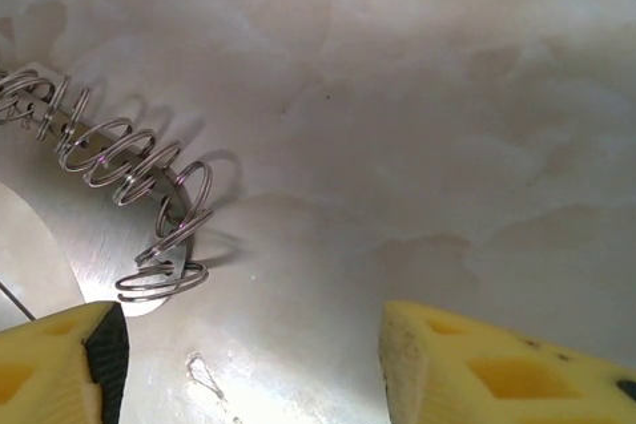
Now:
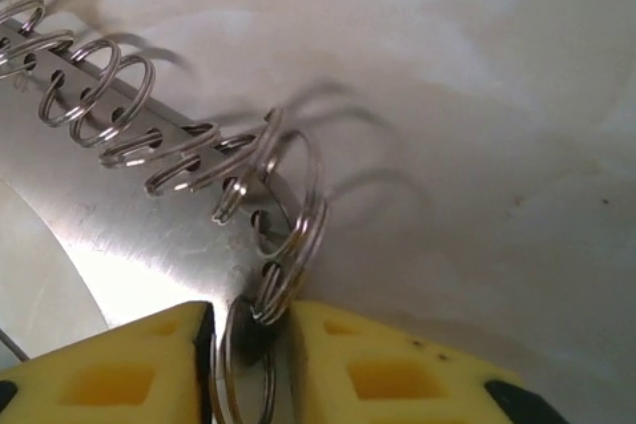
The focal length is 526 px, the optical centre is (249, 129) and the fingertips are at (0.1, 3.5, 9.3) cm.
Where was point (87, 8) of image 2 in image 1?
[44, 57]
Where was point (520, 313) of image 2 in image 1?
[294, 178]
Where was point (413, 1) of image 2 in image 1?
[218, 5]
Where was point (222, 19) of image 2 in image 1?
[118, 43]
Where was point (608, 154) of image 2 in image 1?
[326, 68]
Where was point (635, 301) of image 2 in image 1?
[351, 151]
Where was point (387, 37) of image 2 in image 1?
[207, 29]
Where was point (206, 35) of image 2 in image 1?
[110, 55]
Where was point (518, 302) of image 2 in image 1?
[292, 172]
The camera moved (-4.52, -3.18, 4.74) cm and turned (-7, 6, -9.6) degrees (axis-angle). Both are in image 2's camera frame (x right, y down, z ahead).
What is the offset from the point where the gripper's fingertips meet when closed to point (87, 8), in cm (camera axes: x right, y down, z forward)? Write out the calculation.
Match in image 1: (44, 57)
Lens distortion: small
Without the rotation = (44, 57) rotated by (7, -6, 9.6) degrees = (-7, -56)
Disparity in x = -7 - 87 = -94 px
Pixels from centre = -7 - 249 = -256 px
Depth = (focal length * move right - pixels from centre * move ahead) / disparity = (526 * (-4.52) - (-256) * 4.74) / (-94) = (-2377.52 - (-1213.44)) / (-94) = -1164.08 / (-94) = 12.4 cm
Right of the camera = (x - centre x) * depth / focal length = (87 - 249) * 12.4 / 526 = -3.8 cm
Down from the camera = (y - centre y) * depth / focal length = (8 - 129) * 12.4 / 526 = -2.9 cm
Offset = (right, down, depth) - fingertips = (-3.8, -2.9, 12.4) - (0.1, 3.5, 9.3) = (-3.9, -6.4, 3.1) cm
Between the fingers? no
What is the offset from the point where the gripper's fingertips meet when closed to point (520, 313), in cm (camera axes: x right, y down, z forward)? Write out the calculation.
Match in image 1: (294, 178)
Lens distortion: small
Without the rotation = (294, 178) rotated by (7, -6, 9.6) degrees = (236, 116)
Disparity in x = 236 - 520 = -284 px
Pixels from centre = 236 - 249 = -13 px
Depth = (focal length * move right - pixels from centre * move ahead) / disparity = (526 * (-4.52) - (-13) * 4.74) / (-284) = (-2377.52 - (-61.62)) / (-284) = -2315.9 / (-284) = 8.2 cm
Right of the camera = (x - centre x) * depth / focal length = (520 - 249) * 8.2 / 526 = 4.2 cm
Down from the camera = (y - centre y) * depth / focal length = (313 - 129) * 8.2 / 526 = 2.9 cm
Offset = (right, down, depth) - fingertips = (4.2, 2.9, 8.2) - (0.1, 3.5, 9.3) = (4.1, -0.6, -1.1) cm
Between the fingers? maybe
